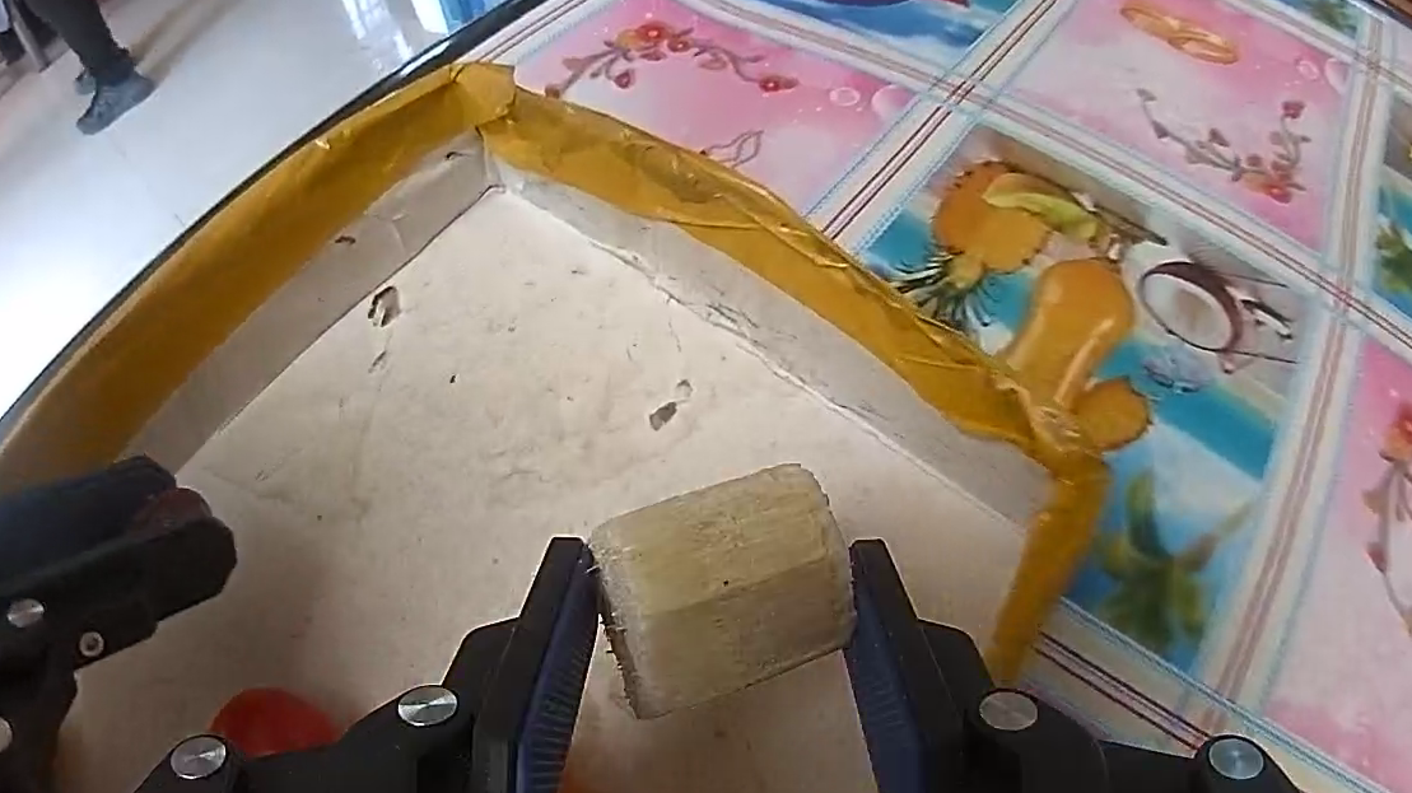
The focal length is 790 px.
If the picture were reflected across its vertical centre line, is the red fruit @ x=265, y=722 then to the right or left of the pale beige block @ x=725, y=584?
Right
Which half of the photo should I crop off to remove the red fruit @ x=265, y=722, left or right?
Left
